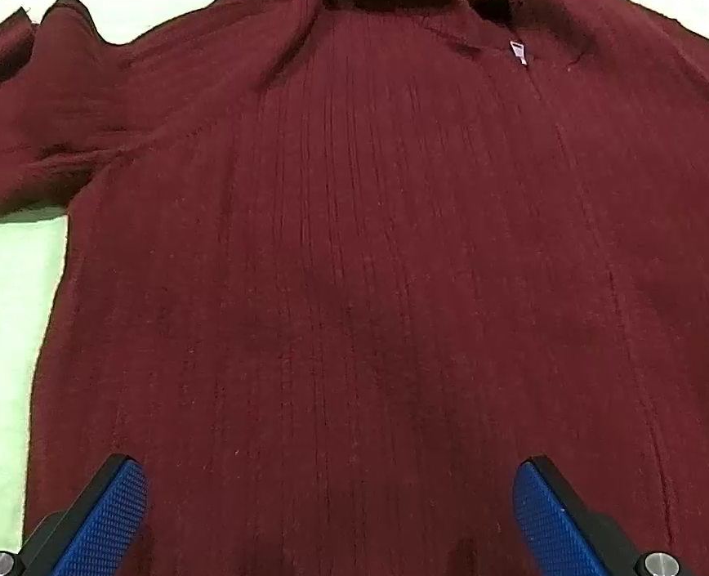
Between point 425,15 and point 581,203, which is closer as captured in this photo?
point 581,203

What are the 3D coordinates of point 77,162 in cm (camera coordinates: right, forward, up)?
(-13.1, 20.7, 6.2)

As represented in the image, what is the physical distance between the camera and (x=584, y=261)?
17.9 centimetres

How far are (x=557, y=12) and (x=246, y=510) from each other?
1.074 ft

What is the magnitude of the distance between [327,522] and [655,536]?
0.108 meters

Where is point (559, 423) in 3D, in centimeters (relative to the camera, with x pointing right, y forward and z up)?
(6.6, 14.6, -4.2)

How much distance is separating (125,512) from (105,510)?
0.011 meters

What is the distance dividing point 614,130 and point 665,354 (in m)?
0.122

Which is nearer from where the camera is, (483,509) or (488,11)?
(483,509)

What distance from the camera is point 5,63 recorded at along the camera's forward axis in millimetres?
261

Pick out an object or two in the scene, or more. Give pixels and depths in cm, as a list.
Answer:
- dark red hooded sweater [420,279]: 17.7 cm

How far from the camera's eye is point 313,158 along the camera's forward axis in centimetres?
20.7

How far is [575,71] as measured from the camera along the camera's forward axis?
0.255 m

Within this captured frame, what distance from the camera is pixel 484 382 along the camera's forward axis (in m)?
0.155

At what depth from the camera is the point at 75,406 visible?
0.147 metres

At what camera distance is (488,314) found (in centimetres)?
16.9

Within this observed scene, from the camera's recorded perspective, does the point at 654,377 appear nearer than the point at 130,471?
No

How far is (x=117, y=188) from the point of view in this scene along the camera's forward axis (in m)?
0.198
